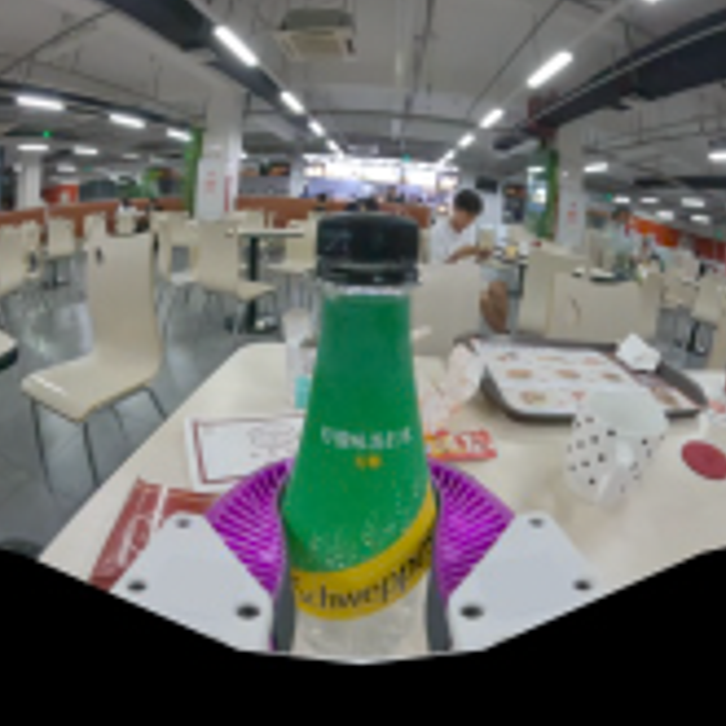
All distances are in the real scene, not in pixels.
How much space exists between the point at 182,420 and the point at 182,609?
1.115 feet

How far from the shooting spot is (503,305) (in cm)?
229.8

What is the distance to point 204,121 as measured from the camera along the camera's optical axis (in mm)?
5776

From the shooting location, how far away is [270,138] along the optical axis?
6.64 m

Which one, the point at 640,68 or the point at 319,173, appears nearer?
the point at 640,68

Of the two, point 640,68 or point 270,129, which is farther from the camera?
point 270,129

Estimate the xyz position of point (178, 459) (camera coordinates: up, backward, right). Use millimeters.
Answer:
(-90, -305, -162)

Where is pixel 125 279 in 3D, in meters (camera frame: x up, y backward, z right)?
(0.240, -1.021, -0.749)

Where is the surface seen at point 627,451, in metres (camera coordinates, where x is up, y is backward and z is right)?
(-0.079, -0.250, 0.211)

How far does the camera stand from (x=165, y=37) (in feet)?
7.97

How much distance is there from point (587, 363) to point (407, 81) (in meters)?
6.20

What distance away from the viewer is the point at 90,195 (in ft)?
18.11

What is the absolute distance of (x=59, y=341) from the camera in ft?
7.08

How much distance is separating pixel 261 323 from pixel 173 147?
5857 millimetres

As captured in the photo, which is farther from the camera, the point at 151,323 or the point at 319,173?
the point at 319,173

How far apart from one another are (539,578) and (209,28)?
4681mm

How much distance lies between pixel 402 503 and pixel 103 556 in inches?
7.05

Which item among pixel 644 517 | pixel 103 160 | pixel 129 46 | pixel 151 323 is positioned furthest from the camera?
pixel 103 160

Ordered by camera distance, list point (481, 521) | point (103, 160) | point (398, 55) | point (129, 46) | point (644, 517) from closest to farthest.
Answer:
1. point (481, 521)
2. point (644, 517)
3. point (129, 46)
4. point (398, 55)
5. point (103, 160)

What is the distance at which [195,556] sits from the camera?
77mm

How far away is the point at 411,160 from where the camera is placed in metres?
6.79

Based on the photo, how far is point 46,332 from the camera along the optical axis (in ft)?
7.44

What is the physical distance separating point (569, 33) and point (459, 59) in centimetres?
178.9
